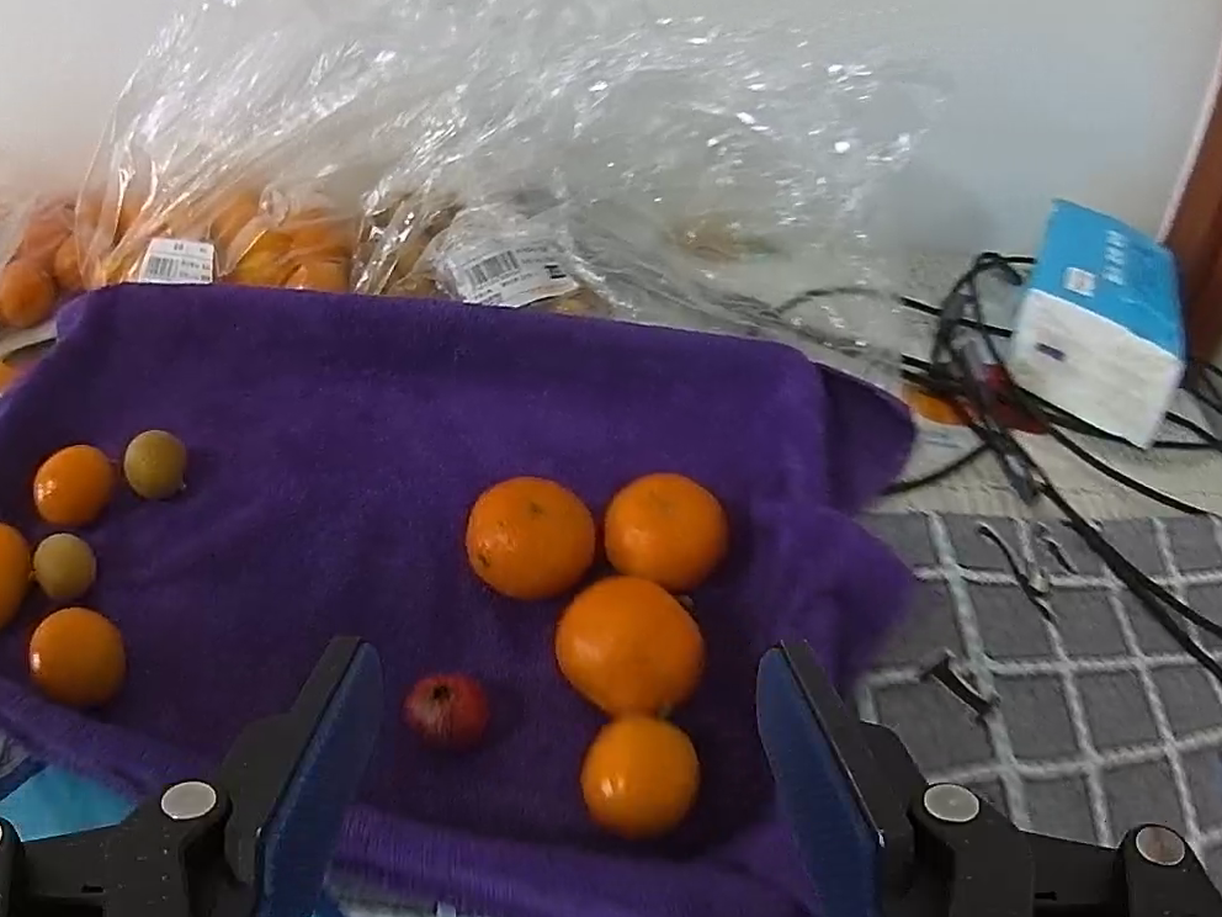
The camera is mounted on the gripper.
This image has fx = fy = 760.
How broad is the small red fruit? 0.025 m.
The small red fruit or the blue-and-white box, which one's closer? The small red fruit.
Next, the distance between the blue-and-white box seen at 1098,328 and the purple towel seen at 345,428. 0.337 m.
